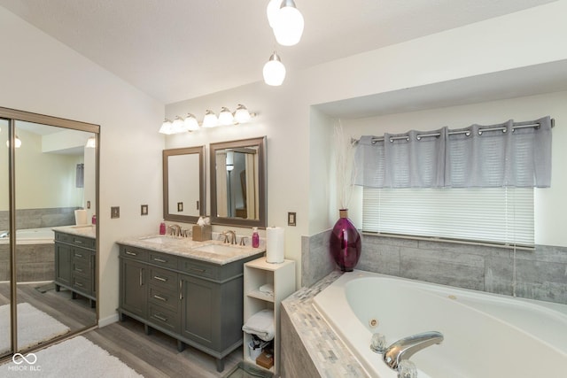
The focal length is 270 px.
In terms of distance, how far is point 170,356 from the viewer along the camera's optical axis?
7.27 feet

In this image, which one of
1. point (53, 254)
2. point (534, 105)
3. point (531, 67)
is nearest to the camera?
point (531, 67)

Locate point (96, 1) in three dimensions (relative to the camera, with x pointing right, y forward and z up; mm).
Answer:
(-1297, 1839, 1300)

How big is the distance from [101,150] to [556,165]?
390cm

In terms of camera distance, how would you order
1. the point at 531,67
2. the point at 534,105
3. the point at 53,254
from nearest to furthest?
the point at 531,67 → the point at 534,105 → the point at 53,254

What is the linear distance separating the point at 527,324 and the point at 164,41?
3.31 metres

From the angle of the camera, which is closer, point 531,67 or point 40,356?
point 531,67

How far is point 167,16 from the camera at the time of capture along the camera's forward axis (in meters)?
1.88

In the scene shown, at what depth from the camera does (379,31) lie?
1.78 metres

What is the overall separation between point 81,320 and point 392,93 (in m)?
3.44

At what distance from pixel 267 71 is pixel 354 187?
162 centimetres

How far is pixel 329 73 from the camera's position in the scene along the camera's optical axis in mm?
2170

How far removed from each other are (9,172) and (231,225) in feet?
6.03

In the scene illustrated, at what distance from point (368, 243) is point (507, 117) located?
5.02ft

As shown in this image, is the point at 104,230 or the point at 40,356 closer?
the point at 40,356

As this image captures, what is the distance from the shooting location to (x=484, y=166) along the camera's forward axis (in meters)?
2.12

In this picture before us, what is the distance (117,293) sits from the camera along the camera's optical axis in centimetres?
280

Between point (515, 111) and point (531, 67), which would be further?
point (515, 111)

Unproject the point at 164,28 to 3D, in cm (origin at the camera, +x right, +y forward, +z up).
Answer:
(-90, 200, 121)

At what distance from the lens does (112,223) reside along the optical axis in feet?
9.07

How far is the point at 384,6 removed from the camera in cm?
158

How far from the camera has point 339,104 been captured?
2.22 meters

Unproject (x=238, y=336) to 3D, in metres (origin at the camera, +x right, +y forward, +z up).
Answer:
(-0.37, 2.19, -1.22)
